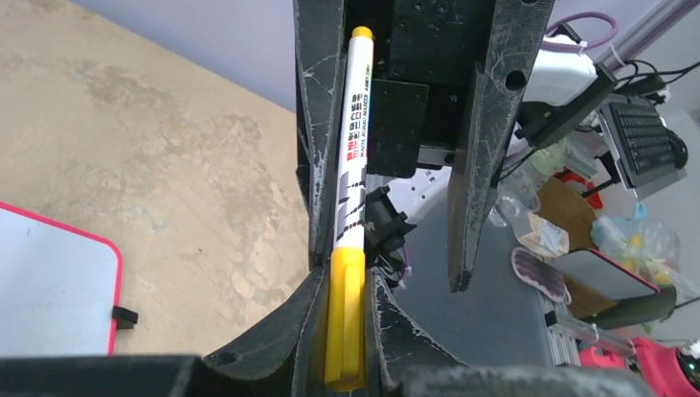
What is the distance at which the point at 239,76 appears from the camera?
2.691 ft

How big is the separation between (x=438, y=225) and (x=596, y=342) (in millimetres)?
433

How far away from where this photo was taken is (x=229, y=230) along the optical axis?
2.022ft

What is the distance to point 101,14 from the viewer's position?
75.0 cm

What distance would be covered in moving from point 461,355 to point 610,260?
58.9cm

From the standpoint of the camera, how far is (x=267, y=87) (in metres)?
0.83

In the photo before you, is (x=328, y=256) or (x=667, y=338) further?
(x=667, y=338)

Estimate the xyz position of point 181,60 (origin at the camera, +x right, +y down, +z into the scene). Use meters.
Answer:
(-0.306, -0.250, 0.770)

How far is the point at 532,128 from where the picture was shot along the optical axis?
490 millimetres

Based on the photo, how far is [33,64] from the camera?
618 millimetres

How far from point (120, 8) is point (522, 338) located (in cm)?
95.4

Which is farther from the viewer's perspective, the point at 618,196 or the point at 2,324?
the point at 618,196

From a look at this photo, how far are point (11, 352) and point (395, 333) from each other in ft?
1.35

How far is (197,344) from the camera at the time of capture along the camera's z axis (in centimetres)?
50.4

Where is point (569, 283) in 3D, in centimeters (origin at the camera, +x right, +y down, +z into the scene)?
(61.5, 23.7, 111.1)

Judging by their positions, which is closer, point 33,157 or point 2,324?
point 2,324

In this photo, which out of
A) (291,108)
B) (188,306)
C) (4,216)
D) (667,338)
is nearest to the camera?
(4,216)

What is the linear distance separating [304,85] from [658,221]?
151.6 centimetres

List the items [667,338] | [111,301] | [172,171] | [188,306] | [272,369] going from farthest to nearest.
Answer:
[667,338] → [172,171] → [188,306] → [111,301] → [272,369]

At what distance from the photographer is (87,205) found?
1.764 feet

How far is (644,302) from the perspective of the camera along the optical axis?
1.17 meters

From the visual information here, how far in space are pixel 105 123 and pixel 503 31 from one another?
0.63 meters

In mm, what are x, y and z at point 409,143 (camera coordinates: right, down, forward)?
(29, -26, 198)
